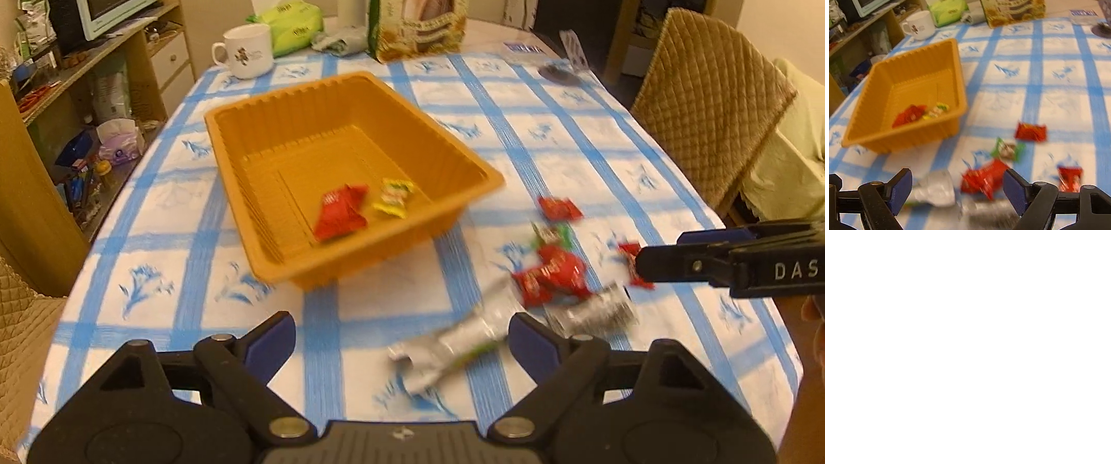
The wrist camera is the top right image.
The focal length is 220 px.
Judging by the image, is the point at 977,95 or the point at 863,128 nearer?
the point at 863,128

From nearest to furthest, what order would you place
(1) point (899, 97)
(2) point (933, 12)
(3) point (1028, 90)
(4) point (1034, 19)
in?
(3) point (1028, 90), (1) point (899, 97), (4) point (1034, 19), (2) point (933, 12)

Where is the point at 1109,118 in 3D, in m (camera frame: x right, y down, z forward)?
(0.224, 0.004, 0.303)

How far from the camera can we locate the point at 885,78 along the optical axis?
0.509 meters

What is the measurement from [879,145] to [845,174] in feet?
0.333

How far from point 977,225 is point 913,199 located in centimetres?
9.1

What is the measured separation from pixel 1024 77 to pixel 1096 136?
0.191 m

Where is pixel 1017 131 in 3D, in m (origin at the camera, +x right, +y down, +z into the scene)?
(0.068, 0.023, 0.315)

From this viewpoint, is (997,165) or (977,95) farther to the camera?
(977,95)

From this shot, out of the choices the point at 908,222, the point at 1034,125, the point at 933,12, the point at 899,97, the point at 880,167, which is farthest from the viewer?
the point at 933,12

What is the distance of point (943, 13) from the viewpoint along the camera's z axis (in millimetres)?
728

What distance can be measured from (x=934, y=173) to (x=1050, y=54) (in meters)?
0.362

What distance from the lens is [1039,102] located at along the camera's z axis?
0.366 metres

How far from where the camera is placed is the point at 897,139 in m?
0.335

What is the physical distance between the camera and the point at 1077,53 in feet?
1.458

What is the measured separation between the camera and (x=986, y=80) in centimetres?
44.9

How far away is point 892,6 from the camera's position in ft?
3.855

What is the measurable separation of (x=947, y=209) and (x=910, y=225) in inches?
2.23

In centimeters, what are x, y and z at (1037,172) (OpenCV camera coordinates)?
(8.9, 7.5, 27.6)

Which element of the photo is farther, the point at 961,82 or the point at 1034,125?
the point at 961,82

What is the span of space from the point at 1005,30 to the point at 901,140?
17.35 inches

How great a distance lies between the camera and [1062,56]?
44.7 centimetres

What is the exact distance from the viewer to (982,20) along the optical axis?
0.674 metres
